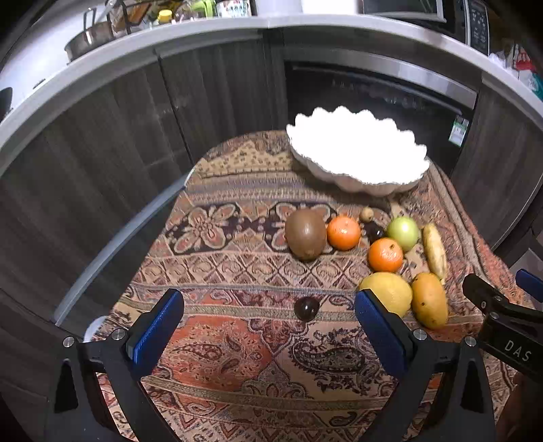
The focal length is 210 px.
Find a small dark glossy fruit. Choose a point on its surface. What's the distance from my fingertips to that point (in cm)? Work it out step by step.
Where the fingertips would meet: pixel (268, 285), depth ≈ 13.1 cm
Small dark glossy fruit: pixel (306, 308), depth ≈ 21.0 cm
Forward = object depth - fingertip depth = 21.0 - 13.1 = 7.9 cm
Right of the fingertips ≈ 4.1 cm
Down from the fingertips ≈ 4.8 cm
Distance = sqrt(forward^2 + right^2 + down^2) = sqrt(7.9^2 + 4.1^2 + 4.8^2) = 10.1 cm
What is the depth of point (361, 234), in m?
0.285
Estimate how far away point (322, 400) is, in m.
0.155
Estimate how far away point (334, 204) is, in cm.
32.7
